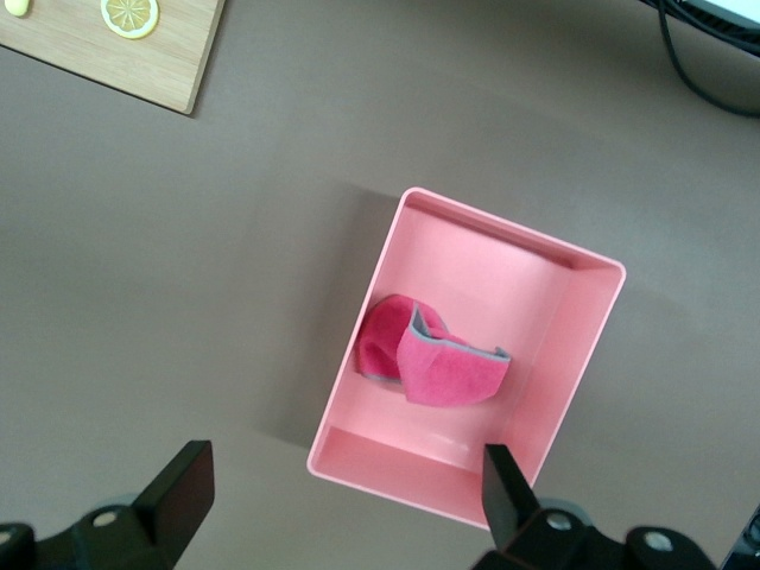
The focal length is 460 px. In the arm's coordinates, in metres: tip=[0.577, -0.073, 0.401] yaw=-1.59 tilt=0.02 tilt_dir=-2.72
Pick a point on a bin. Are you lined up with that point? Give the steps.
Bin: at (404, 457)
Going straight down, the gripper lands at: (366, 306)
Offset right in the image ≈ 0.041 m
Offset up in the image ≈ -0.208 m
Image right, in the arm's axes = (cos(yaw), sin(yaw)) = (cos(-1.59), sin(-1.59)) = (-0.019, -1.000)
Image up, in the arm's axes = (-sin(yaw), cos(yaw)) = (1.000, -0.019)
Move = offset right × image right + offset up × image up = 0.041 × (-0.019, -1.000) + (-0.208) × (1.000, -0.019) = (-0.209, -0.037) m
New position = tip + move = (0.577, -0.073) + (-0.209, -0.037) = (0.368, -0.110) m
Length of the move = √((-0.209)² + (-0.037)²) = 0.212 m
Lined up (within 0.02 m)? 0.212 ≥ 0.02, so no
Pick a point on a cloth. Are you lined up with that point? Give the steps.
Cloth: at (434, 362)
Going straight down, the gripper lands at: (366, 306)
Offset right in the image ≈ 0.069 m
Offset up in the image ≈ -0.065 m
Image right, in the arm's axes = (cos(yaw), sin(yaw)) = (cos(-1.59), sin(-1.59)) = (-0.019, -1.000)
Image up, in the arm's axes = (-sin(yaw), cos(yaw)) = (1.000, -0.019)
Move = offset right × image right + offset up × image up = 0.069 × (-0.019, -1.000) + (-0.065) × (1.000, -0.019) = (-0.066, -0.068) m
New position = tip + move = (0.577, -0.073) + (-0.066, -0.068) = (0.511, -0.141) m
Length of the move = √((-0.066)² + (-0.068)²) = 0.095 m
Lined up (within 0.02 m)? 0.095 ≥ 0.02, so no
